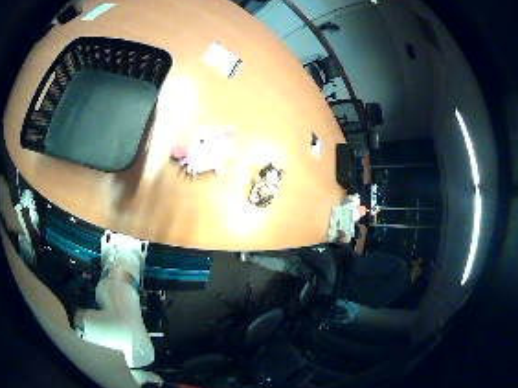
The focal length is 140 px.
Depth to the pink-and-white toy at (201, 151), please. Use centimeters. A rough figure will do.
32

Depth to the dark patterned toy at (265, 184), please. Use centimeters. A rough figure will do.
50

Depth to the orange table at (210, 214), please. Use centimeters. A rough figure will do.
42

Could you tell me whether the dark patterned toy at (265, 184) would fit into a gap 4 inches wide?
yes

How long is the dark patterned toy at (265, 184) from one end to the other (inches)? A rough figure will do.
6

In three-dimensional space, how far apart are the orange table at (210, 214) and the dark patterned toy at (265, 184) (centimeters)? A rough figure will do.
22

